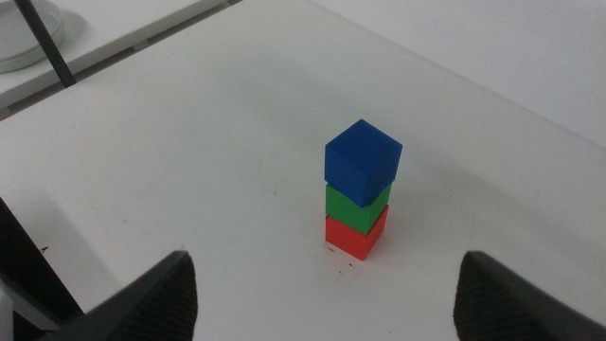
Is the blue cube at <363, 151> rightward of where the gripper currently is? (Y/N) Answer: Y
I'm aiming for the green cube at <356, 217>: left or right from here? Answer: right
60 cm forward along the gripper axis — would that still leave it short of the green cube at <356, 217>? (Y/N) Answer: N
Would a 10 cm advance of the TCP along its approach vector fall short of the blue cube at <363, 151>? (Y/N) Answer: Y
